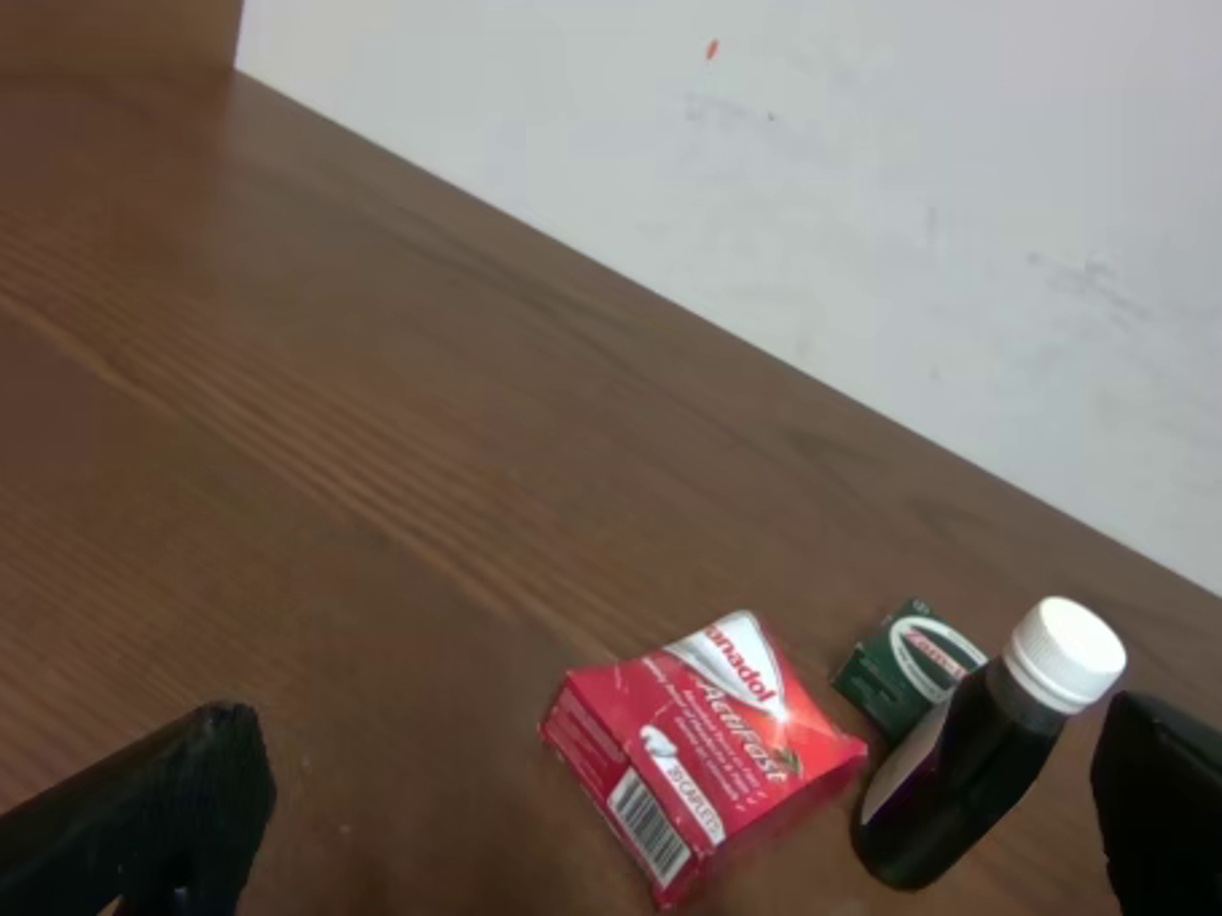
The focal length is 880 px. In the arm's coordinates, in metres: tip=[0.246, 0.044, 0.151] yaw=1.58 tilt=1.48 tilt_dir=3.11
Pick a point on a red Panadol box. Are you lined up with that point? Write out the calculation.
Red Panadol box: pixel (688, 729)
Going straight down, the gripper lands: below the picture
Error right in the picture ≈ 0.064 m
Error up in the picture ≈ 0.120 m
Picture right, in the arm's axes = (cos(yaw), sin(yaw)) = (cos(1.58), sin(1.58)) = (-0.009, 1.000)
Picture up, in the arm's axes = (-sin(yaw), cos(yaw)) = (-1.000, -0.009)
Move = error right × picture right + error up × picture up = 0.064 × (-0.009, 1.000) + 0.120 × (-1.000, -0.009) = (-0.121, 0.063) m
Goal = tip + move = (0.246, 0.044) + (-0.121, 0.063) = (0.125, 0.107) m
Length of the move = √((-0.121)² + 0.063²) = 0.136 m
Lined up (within 0.02 m)? 0.136 ≥ 0.02, so no
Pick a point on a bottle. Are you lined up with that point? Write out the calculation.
Bottle: pixel (957, 772)
Going straight down, the gripper lands: below the picture
Error right in the picture ≈ 0.148 m
Error up in the picture ≈ 0.115 m
Picture right, in the arm's axes = (cos(yaw), sin(yaw)) = (cos(1.58), sin(1.58)) = (-0.009, 1.000)
Picture up, in the arm's axes = (-sin(yaw), cos(yaw)) = (-1.000, -0.009)
Move = error right × picture right + error up × picture up = 0.148 × (-0.009, 1.000) + 0.115 × (-1.000, -0.009) = (-0.116, 0.147) m
Goal = tip + move = (0.246, 0.044) + (-0.116, 0.147) = (0.130, 0.191) m
Length of the move = √((-0.116)² + 0.147²) = 0.187 m
Lined up (within 0.02 m)? 0.187 ≥ 0.02, so no
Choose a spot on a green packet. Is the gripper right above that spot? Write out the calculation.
Green packet: pixel (909, 662)
Going straight down, the gripper lands: below the picture
Error right in the picture ≈ 0.169 m
Error up in the picture ≈ 0.193 m
Picture right, in the arm's axes = (cos(yaw), sin(yaw)) = (cos(1.58), sin(1.58)) = (-0.009, 1.000)
Picture up, in the arm's axes = (-sin(yaw), cos(yaw)) = (-1.000, -0.009)
Move = error right × picture right + error up × picture up = 0.169 × (-0.009, 1.000) + 0.193 × (-1.000, -0.009) = (-0.195, 0.167) m
Goal = tip + move = (0.246, 0.044) + (-0.195, 0.167) = (0.051, 0.211) m
Length of the move = √((-0.195)² + 0.167²) = 0.257 m
Lined up (within 0.02 m)? 0.257 ≥ 0.02, so no
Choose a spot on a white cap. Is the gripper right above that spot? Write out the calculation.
White cap: pixel (1064, 651)
Going straight down, the gripper lands: below the picture
Error right in the picture ≈ 0.153 m
Error up in the picture ≈ 0.123 m
Picture right, in the arm's axes = (cos(yaw), sin(yaw)) = (cos(1.58), sin(1.58)) = (-0.009, 1.000)
Picture up, in the arm's axes = (-sin(yaw), cos(yaw)) = (-1.000, -0.009)
Move = error right × picture right + error up × picture up = 0.153 × (-0.009, 1.000) + 0.123 × (-1.000, -0.009) = (-0.124, 0.152) m
Goal = tip + move = (0.246, 0.044) + (-0.124, 0.152) = (0.122, 0.196) m
Length of the move = √((-0.124)² + 0.152²) = 0.196 m
Lined up (within 0.02 m)? 0.196 ≥ 0.02, so no
